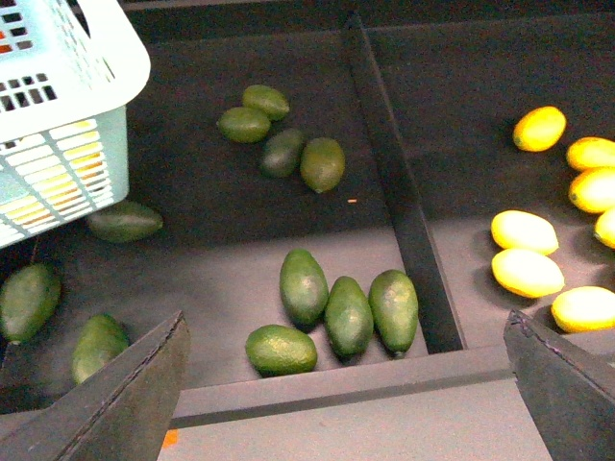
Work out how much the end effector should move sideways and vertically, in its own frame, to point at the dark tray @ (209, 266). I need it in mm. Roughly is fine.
left by 130 mm, then down by 201 mm
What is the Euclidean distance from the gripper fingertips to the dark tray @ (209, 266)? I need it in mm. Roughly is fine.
395 mm
